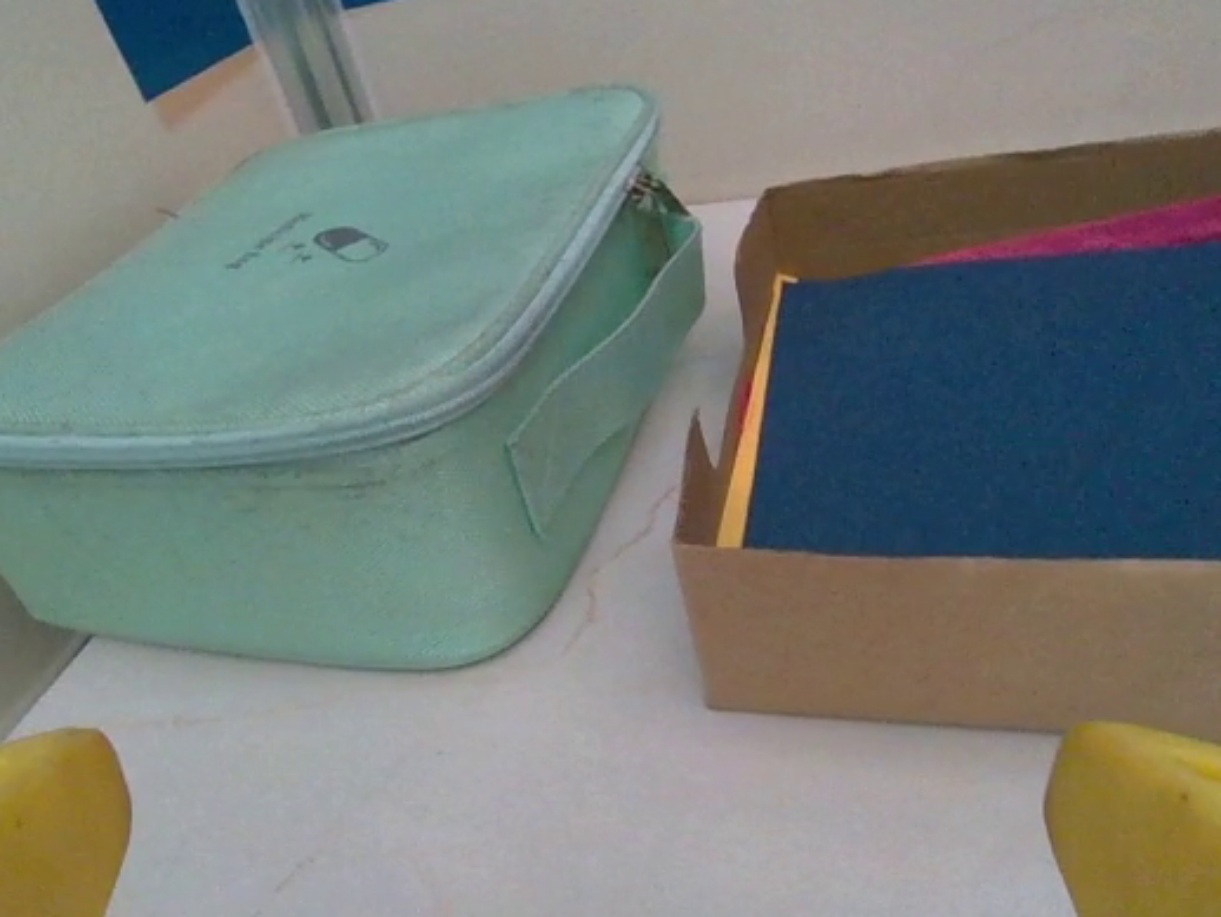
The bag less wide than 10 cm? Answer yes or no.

no

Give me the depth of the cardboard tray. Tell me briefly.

I'd estimate 18.4 cm.

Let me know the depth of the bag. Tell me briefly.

Estimated at 23.3 cm.

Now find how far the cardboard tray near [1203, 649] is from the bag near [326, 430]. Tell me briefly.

I'd say 19.9 cm.

